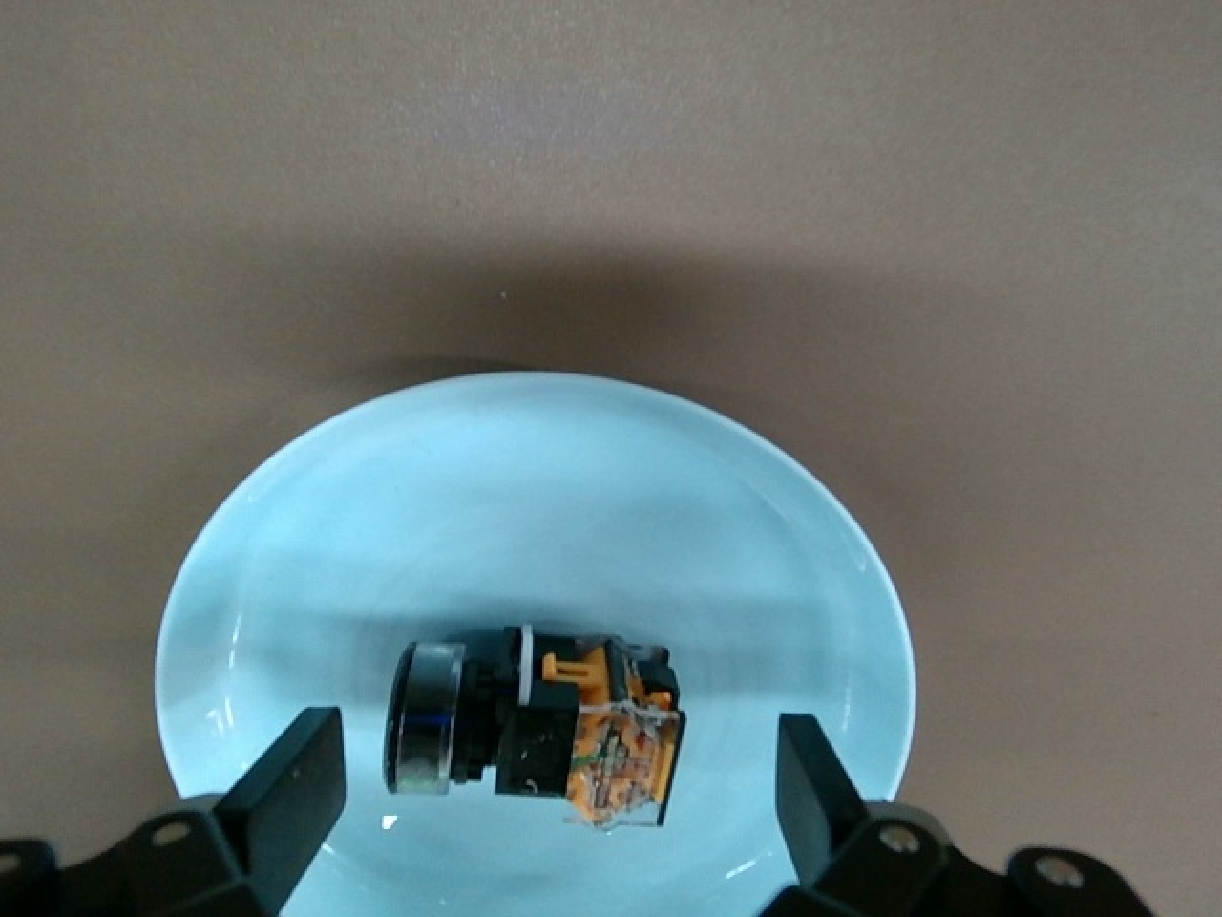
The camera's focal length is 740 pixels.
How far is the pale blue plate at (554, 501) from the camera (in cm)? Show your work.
True span ~ 17.4 cm
Opposite edges: (159, 644), (909, 644)
Apparent span = 909 - 159 = 750 px
Distance from the camera = focal length * true span / apparent span = 740 * 17.4 / 750 = 17.2 cm
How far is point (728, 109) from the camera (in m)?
0.153
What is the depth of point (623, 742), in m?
0.168
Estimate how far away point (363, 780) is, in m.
0.202
